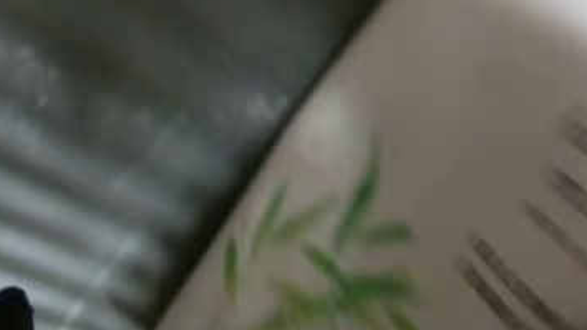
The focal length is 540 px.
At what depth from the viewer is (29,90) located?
0.10 meters

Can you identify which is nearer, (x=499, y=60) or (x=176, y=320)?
(x=499, y=60)

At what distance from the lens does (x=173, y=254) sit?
0.13m

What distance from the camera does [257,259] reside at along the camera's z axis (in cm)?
10.2

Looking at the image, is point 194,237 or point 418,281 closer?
point 418,281

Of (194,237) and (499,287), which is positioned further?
(194,237)

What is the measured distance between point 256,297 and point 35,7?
0.212ft

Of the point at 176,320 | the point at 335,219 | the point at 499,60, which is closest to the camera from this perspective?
the point at 499,60

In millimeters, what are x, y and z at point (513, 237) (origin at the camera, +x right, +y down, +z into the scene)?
(28, 9, 72)

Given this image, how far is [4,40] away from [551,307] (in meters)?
0.10

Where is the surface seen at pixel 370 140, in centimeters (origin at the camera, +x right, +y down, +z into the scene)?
(1.2, -0.4, 8.8)

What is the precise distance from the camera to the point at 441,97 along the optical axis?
78 mm

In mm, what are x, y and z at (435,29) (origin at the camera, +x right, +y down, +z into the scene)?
(20, -20, 78)

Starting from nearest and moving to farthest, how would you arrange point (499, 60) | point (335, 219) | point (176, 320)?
1. point (499, 60)
2. point (335, 219)
3. point (176, 320)

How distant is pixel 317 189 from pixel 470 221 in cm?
2.9

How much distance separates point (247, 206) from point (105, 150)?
0.104 feet

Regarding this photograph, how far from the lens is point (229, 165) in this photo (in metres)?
0.11

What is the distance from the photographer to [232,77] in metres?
0.10

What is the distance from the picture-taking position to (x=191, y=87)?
0.10 meters

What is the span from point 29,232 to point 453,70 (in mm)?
98

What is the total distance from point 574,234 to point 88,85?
0.08m

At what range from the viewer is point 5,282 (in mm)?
129

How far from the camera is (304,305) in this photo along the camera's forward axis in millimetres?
93
